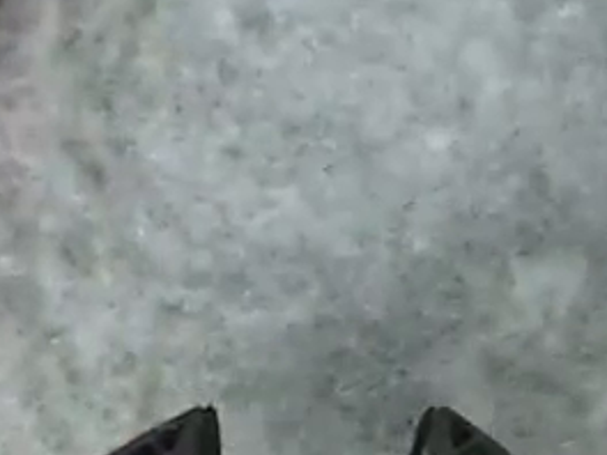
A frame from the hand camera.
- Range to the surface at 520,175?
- Roughly 0.149 m.
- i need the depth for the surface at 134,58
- About 0.143 m.
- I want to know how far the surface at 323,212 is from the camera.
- About 0.147 m from the camera.
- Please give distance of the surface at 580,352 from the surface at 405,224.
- I get 0.033 m.
